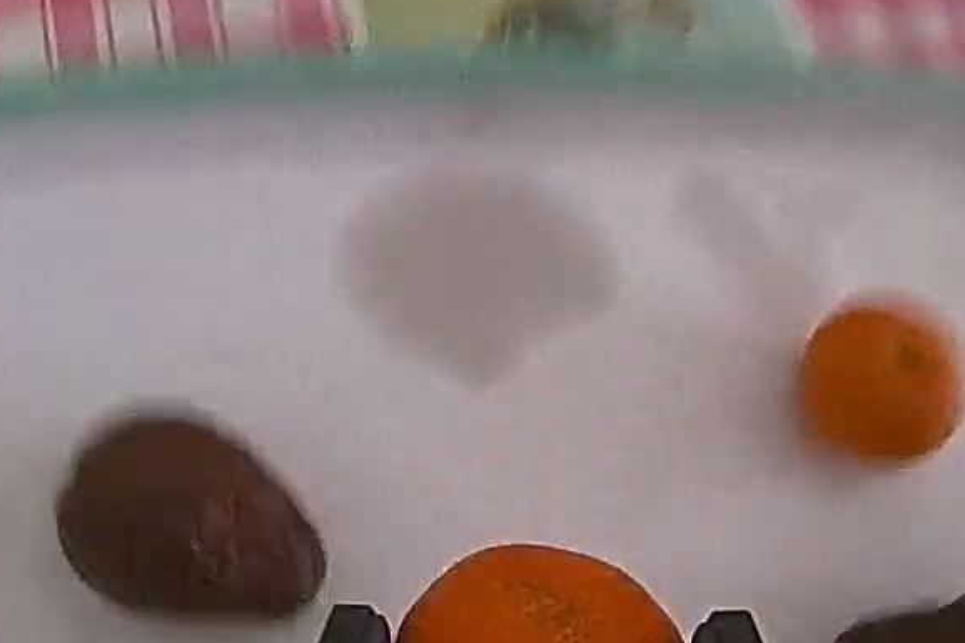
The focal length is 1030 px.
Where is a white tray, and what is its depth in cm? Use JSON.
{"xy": [488, 308], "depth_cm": 21.2}
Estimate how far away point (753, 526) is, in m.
0.211
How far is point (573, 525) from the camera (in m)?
0.201
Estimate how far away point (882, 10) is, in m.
0.277
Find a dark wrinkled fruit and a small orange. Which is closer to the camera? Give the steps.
Dark wrinkled fruit: pixel (172, 518), depth: about 15.3 cm
Small orange: pixel (877, 368), depth: about 20.3 cm
Comparison: 15.3 < 20.3
Closer to the camera: dark wrinkled fruit
